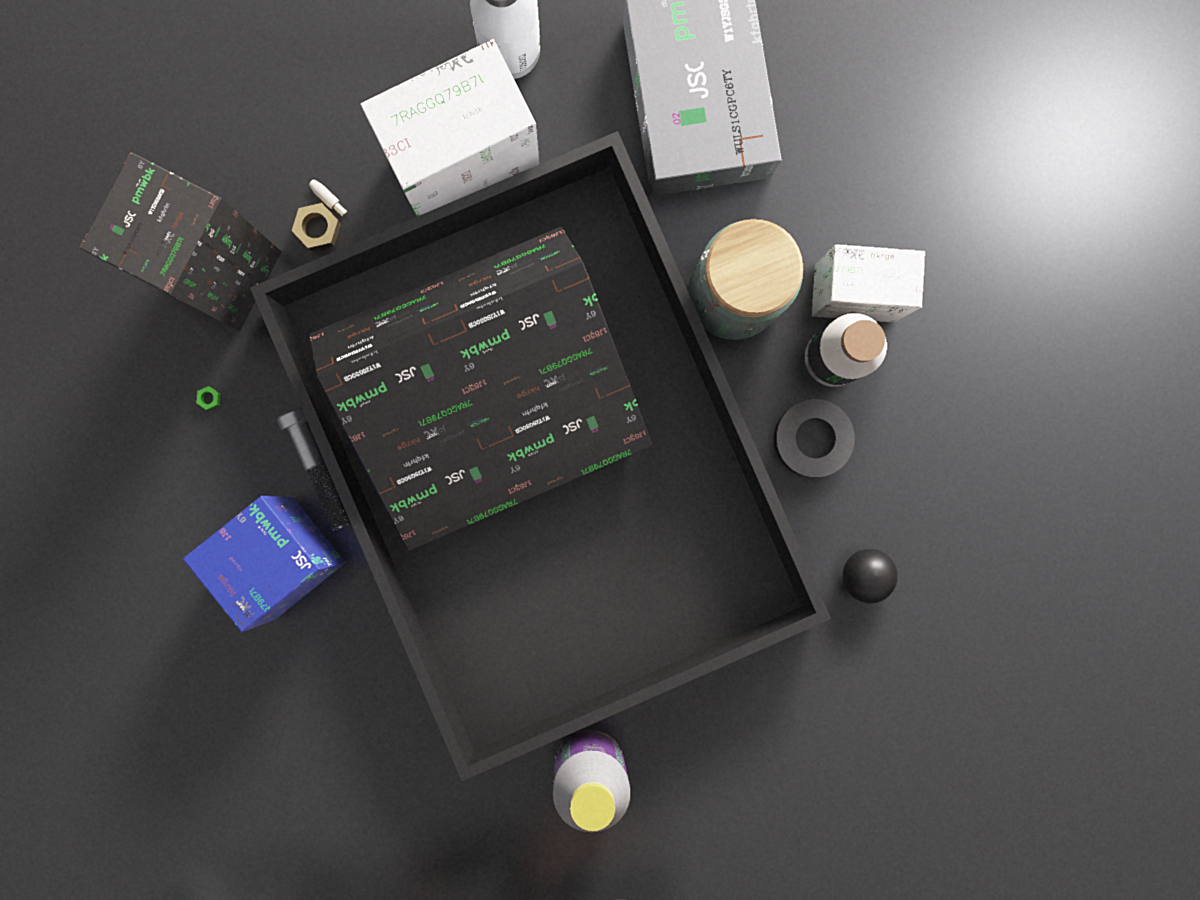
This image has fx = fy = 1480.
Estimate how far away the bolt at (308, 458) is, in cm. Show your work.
Actual size ~ 9.9 cm
Endpoints: (288, 411), (338, 528)
Size in pixels = sqrt((338 - 288)**2 + (528 - 411)**2) = 127 px
Distance = focal length * actual size / size in pixels = 1480 * 9.9 / 127 = 115.4 cm
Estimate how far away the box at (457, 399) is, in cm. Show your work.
Actual size ~ 20.0 cm
Endpoints: (353, 444), (610, 335)
Size in pixels = sqrt((610 - 353)**2 + (444 - 335)**2) = 279 px
Distance = focal length * actual size / size in pixels = 1480 * 20.0 / 279 = 106.1 cm
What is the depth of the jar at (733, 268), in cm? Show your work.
Actual size ~ 7.2 cm
Endpoints: (708, 243), (779, 314)
Size in pixels = sqrt((779 - 708)**2 + (314 - 243)**2) = 100 px
Distance = focal length * actual size / size in pixels = 1480 * 7.2 / 100 = 106.6 cm
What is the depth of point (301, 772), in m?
1.172
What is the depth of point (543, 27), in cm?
119.8
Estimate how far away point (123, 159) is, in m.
1.187
